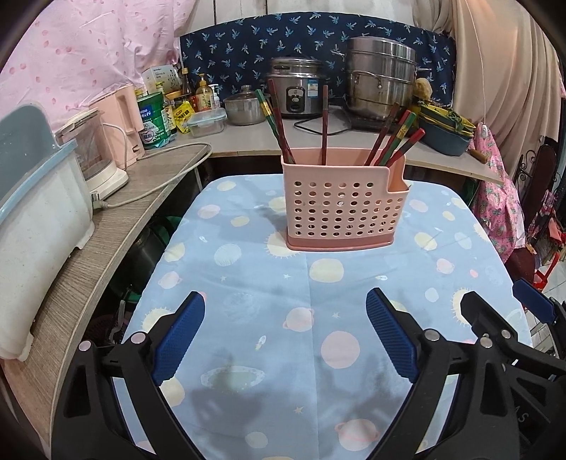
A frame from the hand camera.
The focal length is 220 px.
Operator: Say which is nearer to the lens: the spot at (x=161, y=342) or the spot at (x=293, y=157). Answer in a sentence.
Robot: That would be the spot at (x=161, y=342).
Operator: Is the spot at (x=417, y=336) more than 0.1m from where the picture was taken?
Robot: No.
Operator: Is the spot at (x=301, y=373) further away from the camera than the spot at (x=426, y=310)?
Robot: No.
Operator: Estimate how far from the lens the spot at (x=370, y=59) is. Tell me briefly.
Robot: Roughly 0.515m from the viewpoint.
